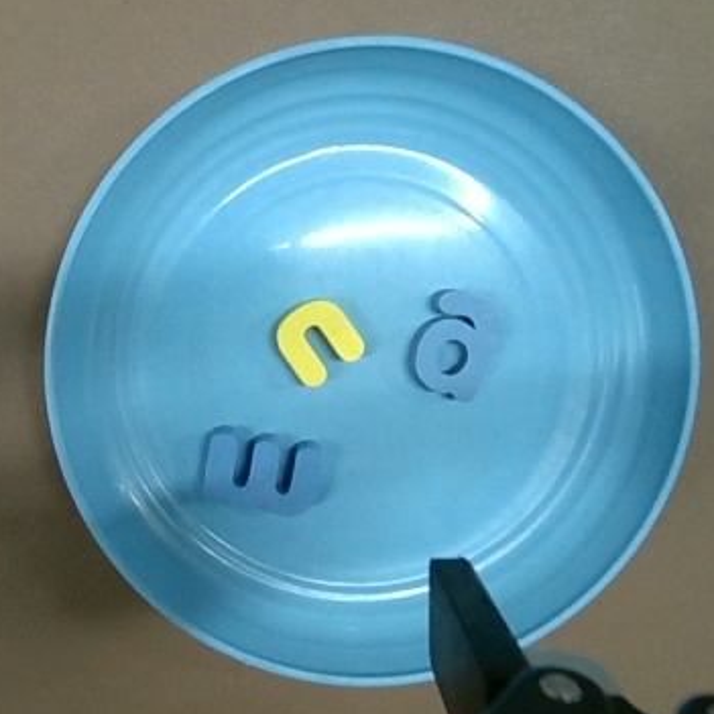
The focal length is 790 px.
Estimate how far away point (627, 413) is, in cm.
24.7
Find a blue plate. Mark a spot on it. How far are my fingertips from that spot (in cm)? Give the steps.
Where the fingertips would meet: at (198, 570), depth ≈ 16.4 cm
Blue plate: at (393, 220), depth ≈ 25.2 cm
Forward = object depth - fingertip depth = 25.2 - 16.4 = 8.8 cm
Right of the fingertips ≈ 5.7 cm
Down from the fingertips ≈ -8.0 cm
Straight-line distance = sqrt(forward^2 + right^2 + down^2) = sqrt(8.8^2 + 5.7^2 + (-8.0)^2) = 13.2 cm
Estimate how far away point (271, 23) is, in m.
0.254
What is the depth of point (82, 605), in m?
0.262
